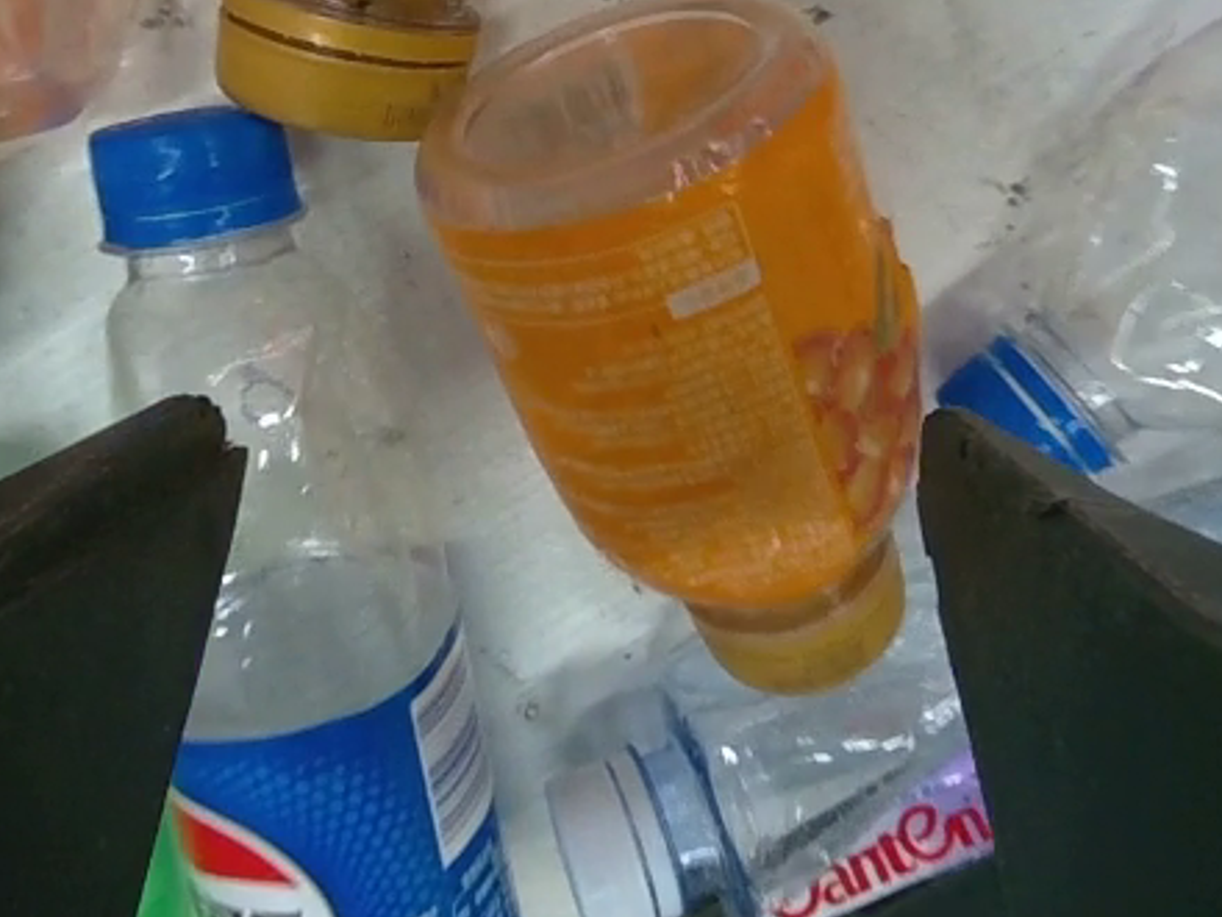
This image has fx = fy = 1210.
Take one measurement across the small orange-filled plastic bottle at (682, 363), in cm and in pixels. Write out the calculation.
Physical size ≈ 6.1 cm
Endpoints: (526, 435), (904, 262)
Apparent size = sqrt((904 - 526)^2 + (435 - 262)^2) = 416 px
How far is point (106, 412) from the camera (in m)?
0.228
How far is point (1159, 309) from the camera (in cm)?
21.5
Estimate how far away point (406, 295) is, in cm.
22.8
